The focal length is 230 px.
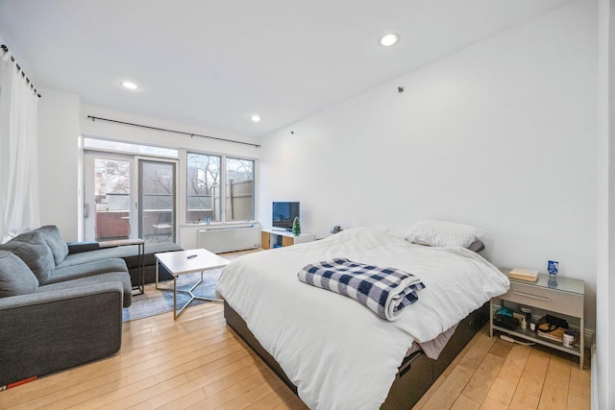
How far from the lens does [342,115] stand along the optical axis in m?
3.81

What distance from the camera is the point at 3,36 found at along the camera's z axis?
2242mm

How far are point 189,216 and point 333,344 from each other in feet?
15.4

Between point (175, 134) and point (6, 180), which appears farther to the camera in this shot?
point (175, 134)

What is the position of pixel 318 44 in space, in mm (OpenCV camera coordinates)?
(113, -1647, 2385)

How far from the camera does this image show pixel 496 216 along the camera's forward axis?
7.57 ft

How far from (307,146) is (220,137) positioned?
2.09 meters

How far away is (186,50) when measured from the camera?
2.46 meters

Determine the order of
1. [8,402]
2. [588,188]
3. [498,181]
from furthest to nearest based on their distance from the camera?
[498,181] → [588,188] → [8,402]

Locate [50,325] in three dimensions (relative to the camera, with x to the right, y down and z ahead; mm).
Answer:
(-1681, 792, 1520)

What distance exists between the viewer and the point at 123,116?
160 inches

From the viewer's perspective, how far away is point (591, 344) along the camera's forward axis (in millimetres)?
1812

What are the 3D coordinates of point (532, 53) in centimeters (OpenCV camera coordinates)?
(204, -138, 211)

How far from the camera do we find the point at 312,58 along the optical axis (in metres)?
2.62

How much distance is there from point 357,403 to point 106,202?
16.4ft

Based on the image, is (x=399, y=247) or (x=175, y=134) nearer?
(x=399, y=247)

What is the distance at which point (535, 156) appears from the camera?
6.85ft

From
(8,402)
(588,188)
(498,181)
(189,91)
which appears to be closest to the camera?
(8,402)

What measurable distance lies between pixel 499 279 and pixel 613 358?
1.13 m

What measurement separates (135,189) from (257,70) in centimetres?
324

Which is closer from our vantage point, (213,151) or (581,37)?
(581,37)

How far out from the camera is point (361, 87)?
334cm

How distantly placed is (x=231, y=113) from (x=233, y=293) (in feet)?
11.3
